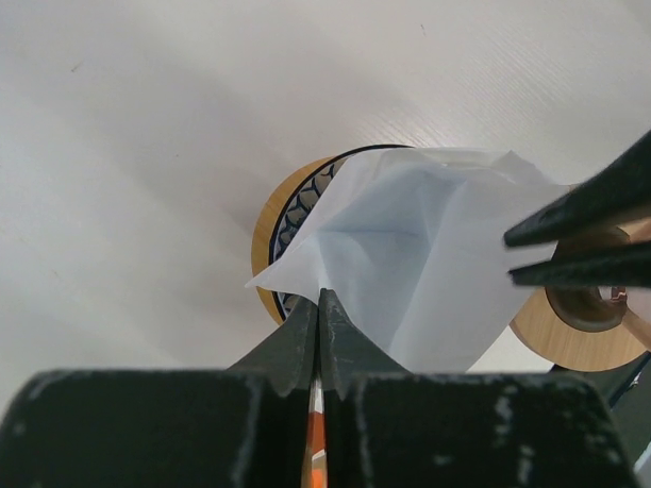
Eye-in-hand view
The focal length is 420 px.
Compare the spot at <613, 218> with the spot at <513, 49>: which one is closer to the camera? -> The spot at <613, 218>
How distant is the spot at <407, 241> from the spot at <20, 87>? A rough figure will do. Don't use digits. -> Thirty-seven centimetres
Ranking the spot at <520, 123> and the spot at <621, 253> by distance from the camera, which comes out farther? -> The spot at <520, 123>
the spot at <20, 87> or the spot at <570, 111> nearer to camera -> The spot at <20, 87>
What's the camera's distance to the spot at <407, 241>? A rough figure will do. Don't use digits. -> Seventeen centimetres
